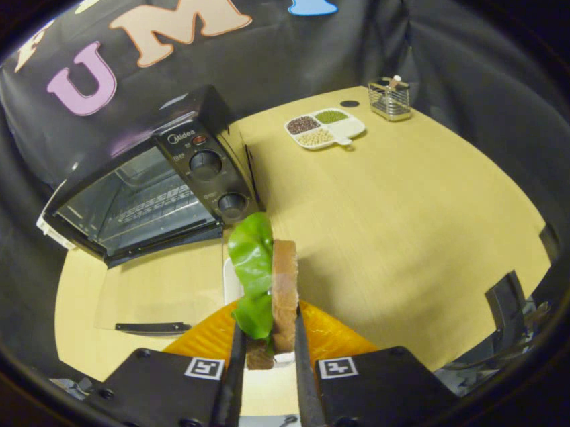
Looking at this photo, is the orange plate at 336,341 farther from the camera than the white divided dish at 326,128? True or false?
False
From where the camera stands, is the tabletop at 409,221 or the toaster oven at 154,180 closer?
tabletop
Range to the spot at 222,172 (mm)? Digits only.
243
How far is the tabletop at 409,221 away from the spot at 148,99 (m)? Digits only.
0.751
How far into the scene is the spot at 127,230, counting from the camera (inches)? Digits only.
13.0
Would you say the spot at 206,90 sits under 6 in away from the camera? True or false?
False
